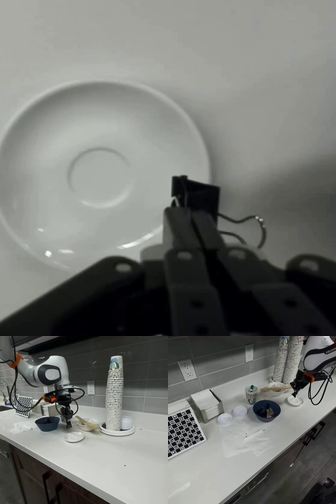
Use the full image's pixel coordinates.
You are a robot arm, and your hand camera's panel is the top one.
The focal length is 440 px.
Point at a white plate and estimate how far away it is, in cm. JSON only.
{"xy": [100, 113], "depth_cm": 23.0}
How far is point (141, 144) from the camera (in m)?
0.238
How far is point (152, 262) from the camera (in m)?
0.135
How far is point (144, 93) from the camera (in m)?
0.218
